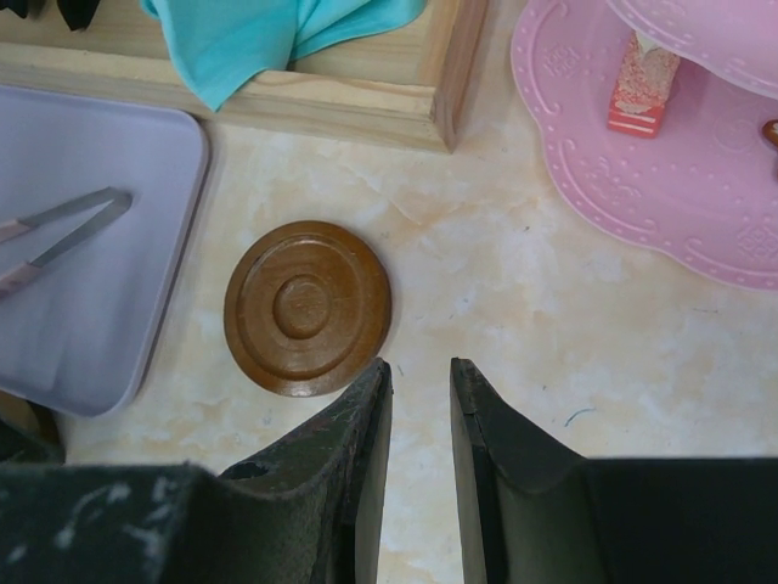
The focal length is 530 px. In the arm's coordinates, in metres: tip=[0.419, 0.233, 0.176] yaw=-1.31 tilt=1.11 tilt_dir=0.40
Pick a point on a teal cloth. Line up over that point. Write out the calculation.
Teal cloth: pixel (230, 37)
Going straight down, the gripper lands at: (498, 392)
Gap right in the image ~ -0.149 m
Gap up in the image ~ 0.209 m
Image right, in the arm's axes = (cos(yaw), sin(yaw)) = (cos(-1.31), sin(-1.31)) = (0.258, -0.966)
Image up, in the arm's axes = (-sin(yaw), cos(yaw)) = (0.966, 0.258)
Move = gap right * image right + gap up * image up = -0.149 * (0.258, -0.966) + 0.209 * (0.966, 0.258) = (0.163, 0.198) m
Goal = tip + move = (0.419, 0.233) + (0.163, 0.198) = (0.582, 0.431) m
Length of the move = sqrt(0.163**2 + 0.198**2) = 0.256 m
Already lined up (within 0.02 m)? 0.256 >= 0.02, so no
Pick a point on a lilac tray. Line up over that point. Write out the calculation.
Lilac tray: pixel (22, 149)
Going straight down, the gripper lands at: (498, 392)
Gap right in the image ~ -0.373 m
Gap up in the image ~ 0.191 m
Image right, in the arm's axes = (cos(yaw), sin(yaw)) = (cos(-1.31), sin(-1.31)) = (0.258, -0.966)
Image up, in the arm's axes = (-sin(yaw), cos(yaw)) = (0.966, 0.258)
Move = gap right * image right + gap up * image up = -0.373 * (0.258, -0.966) + 0.191 * (0.966, 0.258) = (0.088, 0.410) m
Goal = tip + move = (0.419, 0.233) + (0.088, 0.410) = (0.507, 0.643) m
Length of the move = sqrt(0.088**2 + 0.410**2) = 0.419 m
Already lined up (within 0.02 m)? 0.419 >= 0.02, so no
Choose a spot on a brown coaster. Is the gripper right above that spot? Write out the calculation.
Brown coaster: pixel (309, 307)
Going straight down, the gripper lands at: (498, 392)
Gap right in the image ~ -0.114 m
Gap up in the image ~ 0.052 m
Image right, in the arm's axes = (cos(yaw), sin(yaw)) = (cos(-1.31), sin(-1.31)) = (0.258, -0.966)
Image up, in the arm's axes = (-sin(yaw), cos(yaw)) = (0.966, 0.258)
Move = gap right * image right + gap up * image up = -0.114 * (0.258, -0.966) + 0.052 * (0.966, 0.258) = (0.021, 0.124) m
Goal = tip + move = (0.419, 0.233) + (0.021, 0.124) = (0.440, 0.357) m
Length of the move = sqrt(0.021**2 + 0.124**2) = 0.126 m
Lined up (within 0.02 m)? 0.126 >= 0.02, so no
